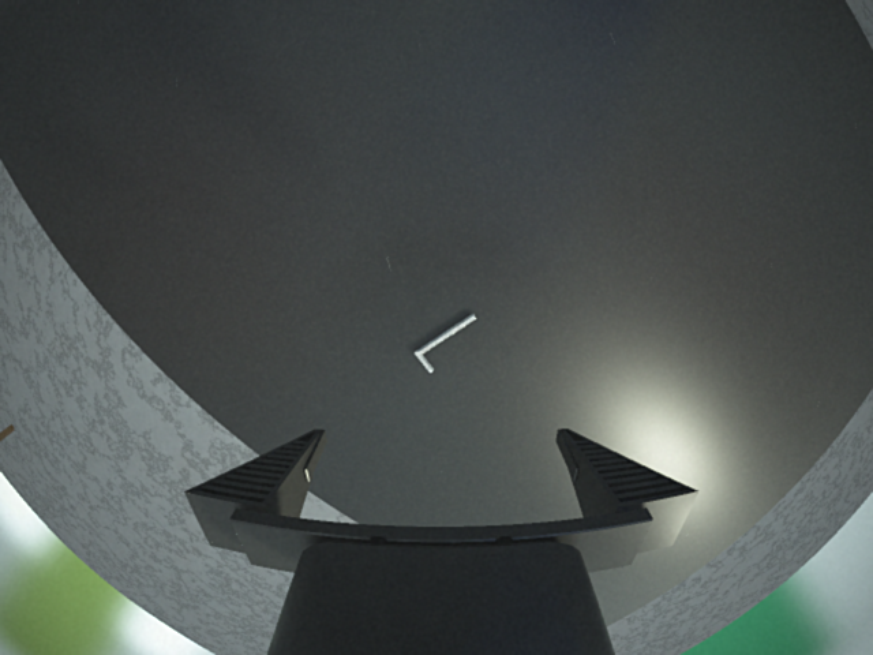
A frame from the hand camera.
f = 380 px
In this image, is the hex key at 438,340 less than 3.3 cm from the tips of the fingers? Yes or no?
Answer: no
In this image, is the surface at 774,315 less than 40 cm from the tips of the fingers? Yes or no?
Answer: yes
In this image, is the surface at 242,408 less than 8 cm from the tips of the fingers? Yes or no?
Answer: no
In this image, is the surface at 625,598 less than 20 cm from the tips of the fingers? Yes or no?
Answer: no
